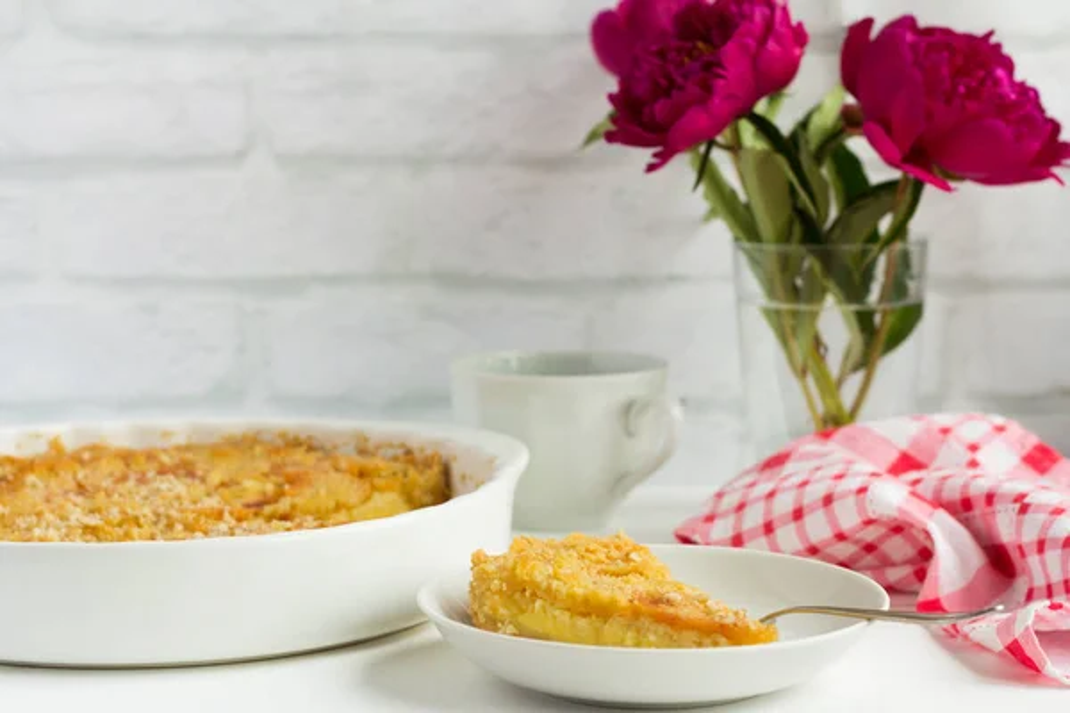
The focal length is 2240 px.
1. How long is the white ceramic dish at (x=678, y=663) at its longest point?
15.8 centimetres.
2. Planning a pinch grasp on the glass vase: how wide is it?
11.6 centimetres.
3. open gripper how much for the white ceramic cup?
11.3 centimetres.
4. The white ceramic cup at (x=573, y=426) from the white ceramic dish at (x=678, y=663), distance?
32.1 centimetres.
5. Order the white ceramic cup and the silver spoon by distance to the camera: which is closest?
The silver spoon.
